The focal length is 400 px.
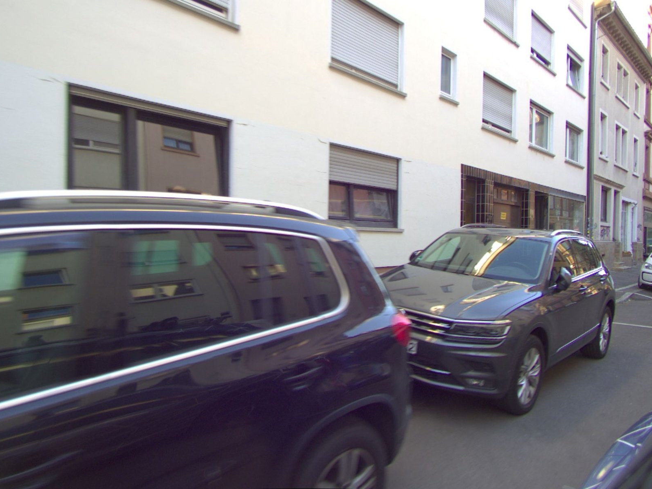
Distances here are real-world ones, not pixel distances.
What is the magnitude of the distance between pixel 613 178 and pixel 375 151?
1642 centimetres

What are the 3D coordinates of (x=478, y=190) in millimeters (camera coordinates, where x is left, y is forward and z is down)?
(-4106, 11192, -1399)

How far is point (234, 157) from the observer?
577 cm

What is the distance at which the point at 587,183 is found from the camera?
16770 millimetres

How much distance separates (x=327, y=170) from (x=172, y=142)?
3.75m

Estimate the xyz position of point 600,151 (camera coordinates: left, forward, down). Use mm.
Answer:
(-11692, 17920, -3825)

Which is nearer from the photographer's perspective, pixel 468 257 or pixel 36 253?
pixel 36 253

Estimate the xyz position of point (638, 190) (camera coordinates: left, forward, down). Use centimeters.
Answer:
(-1699, 2295, -283)

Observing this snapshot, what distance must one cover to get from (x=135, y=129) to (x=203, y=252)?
13.5ft

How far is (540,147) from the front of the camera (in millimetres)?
13359

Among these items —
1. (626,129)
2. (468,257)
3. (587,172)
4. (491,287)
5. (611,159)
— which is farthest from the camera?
(626,129)

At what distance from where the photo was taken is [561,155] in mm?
14783

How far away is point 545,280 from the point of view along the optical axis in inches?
164

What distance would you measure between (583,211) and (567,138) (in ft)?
11.1

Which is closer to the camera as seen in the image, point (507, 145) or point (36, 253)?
point (36, 253)

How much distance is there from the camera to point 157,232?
1421mm

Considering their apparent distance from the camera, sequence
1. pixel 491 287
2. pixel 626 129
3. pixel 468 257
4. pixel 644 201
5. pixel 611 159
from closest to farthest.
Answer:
pixel 491 287 → pixel 468 257 → pixel 611 159 → pixel 626 129 → pixel 644 201

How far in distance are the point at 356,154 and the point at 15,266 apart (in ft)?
22.5

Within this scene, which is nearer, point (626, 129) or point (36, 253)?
point (36, 253)

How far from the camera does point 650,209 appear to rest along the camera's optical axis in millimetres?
25307

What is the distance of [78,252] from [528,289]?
3.82m

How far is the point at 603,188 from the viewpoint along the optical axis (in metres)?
18.2

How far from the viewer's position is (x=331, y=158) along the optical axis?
719 cm
